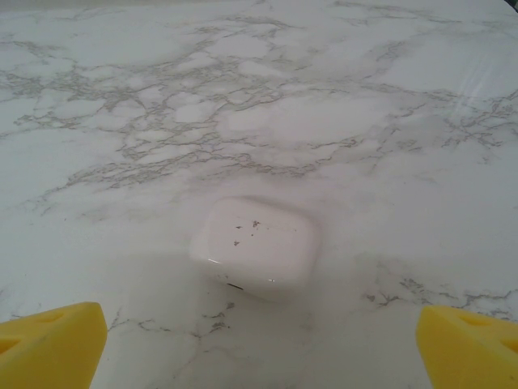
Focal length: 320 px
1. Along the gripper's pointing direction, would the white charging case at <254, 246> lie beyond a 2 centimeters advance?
Yes
